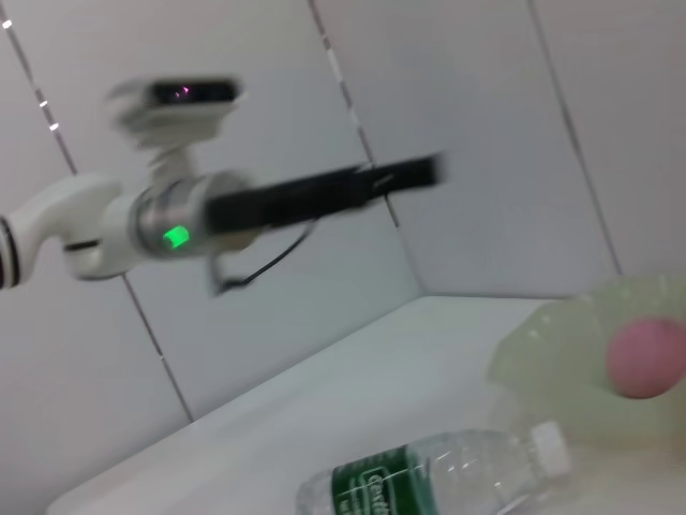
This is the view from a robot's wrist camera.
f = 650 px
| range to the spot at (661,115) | 56 centimeters. |
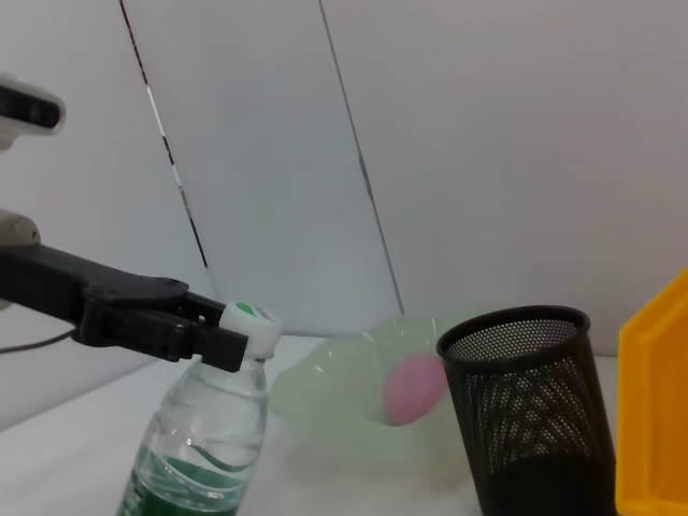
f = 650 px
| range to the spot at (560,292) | 56 centimeters. |
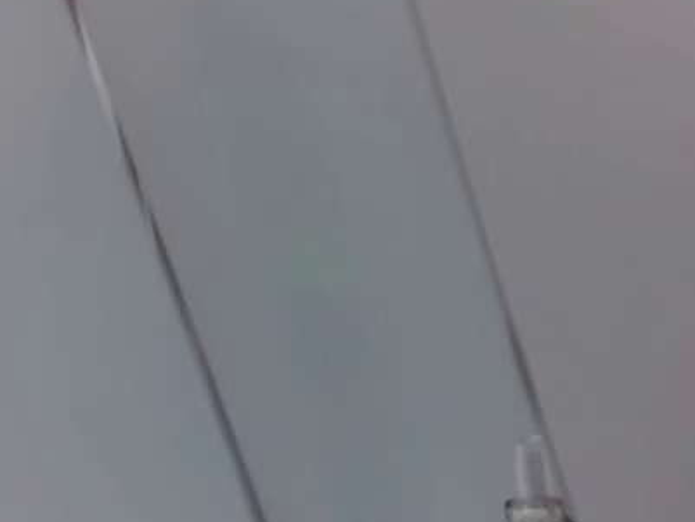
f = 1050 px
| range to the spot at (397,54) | 56 centimeters. |
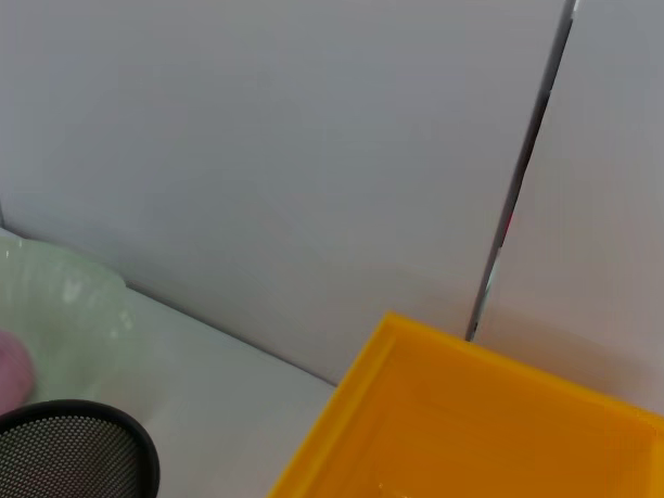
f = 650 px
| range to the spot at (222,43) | 36 centimeters. |
